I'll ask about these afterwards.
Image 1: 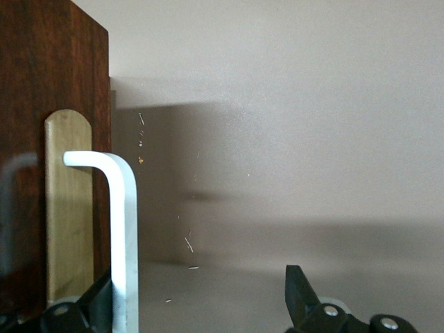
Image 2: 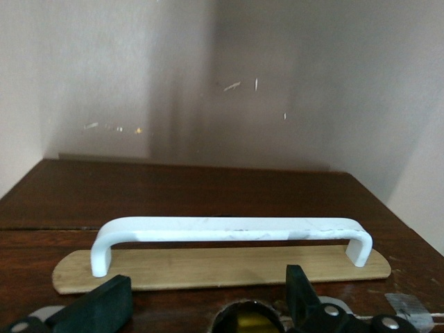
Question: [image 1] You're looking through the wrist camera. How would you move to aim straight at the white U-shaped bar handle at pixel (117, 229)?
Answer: Left: 1.5 in, then up: 1.5 in

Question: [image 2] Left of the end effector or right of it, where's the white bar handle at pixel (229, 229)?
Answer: Right

